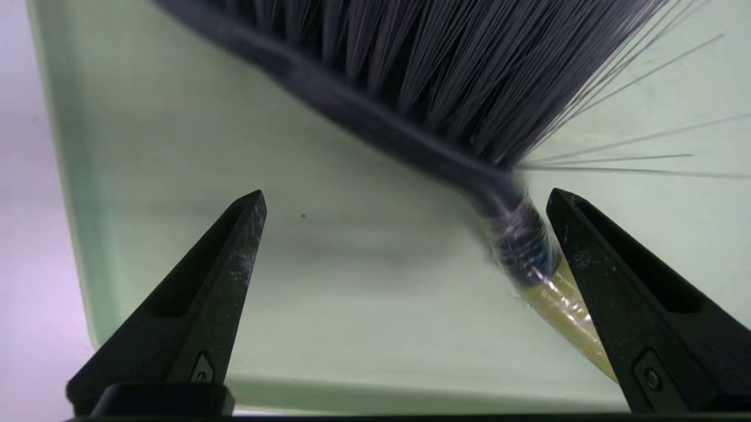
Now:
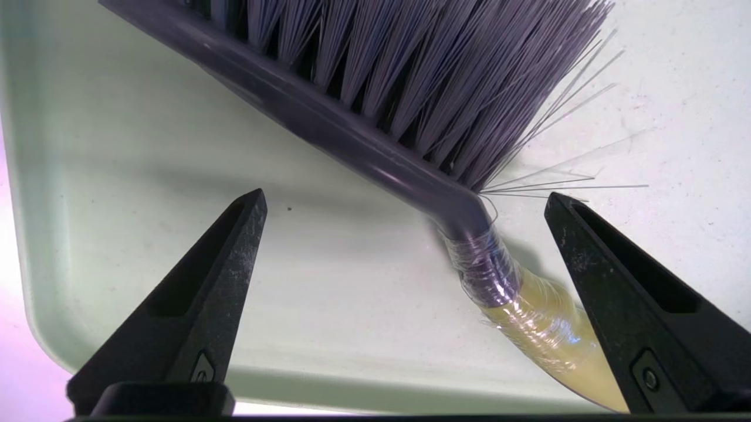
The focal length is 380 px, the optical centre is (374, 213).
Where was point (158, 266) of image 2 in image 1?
hidden
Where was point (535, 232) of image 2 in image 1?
hidden
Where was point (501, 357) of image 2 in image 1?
[544, 355]
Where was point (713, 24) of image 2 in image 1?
out of view
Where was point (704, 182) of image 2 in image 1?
out of view
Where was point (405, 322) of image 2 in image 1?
[432, 326]
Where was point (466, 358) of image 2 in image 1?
[505, 359]
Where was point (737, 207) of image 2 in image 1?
out of view
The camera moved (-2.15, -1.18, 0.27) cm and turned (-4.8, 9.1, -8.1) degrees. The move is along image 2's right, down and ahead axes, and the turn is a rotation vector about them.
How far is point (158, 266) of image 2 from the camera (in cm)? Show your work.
Same point in image 1: hidden, so can't triangulate
Depth ≈ 14.9 cm
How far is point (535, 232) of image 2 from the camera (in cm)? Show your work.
Same point in image 1: hidden, so can't triangulate
Depth ≈ 15.9 cm
